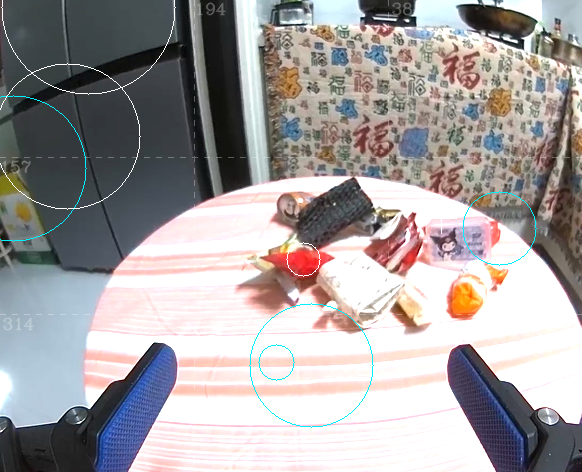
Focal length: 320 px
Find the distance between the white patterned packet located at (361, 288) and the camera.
32.1 cm
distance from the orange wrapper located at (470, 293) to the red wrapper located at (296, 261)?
20.2 cm
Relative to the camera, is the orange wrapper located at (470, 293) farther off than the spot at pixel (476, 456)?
yep
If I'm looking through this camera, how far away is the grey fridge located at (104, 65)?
76.5 cm
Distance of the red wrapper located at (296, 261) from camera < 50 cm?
yep
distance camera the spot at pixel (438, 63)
73.3 cm
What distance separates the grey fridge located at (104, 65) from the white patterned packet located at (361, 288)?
97.3 cm
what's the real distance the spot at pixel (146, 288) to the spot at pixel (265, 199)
28.8 cm
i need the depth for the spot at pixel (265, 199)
60.4 cm
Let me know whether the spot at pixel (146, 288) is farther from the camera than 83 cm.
nope
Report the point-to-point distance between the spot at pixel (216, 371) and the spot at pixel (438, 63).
89.1 cm
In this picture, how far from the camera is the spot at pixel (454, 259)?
38.7 cm
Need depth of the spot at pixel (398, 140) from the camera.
88.4 cm
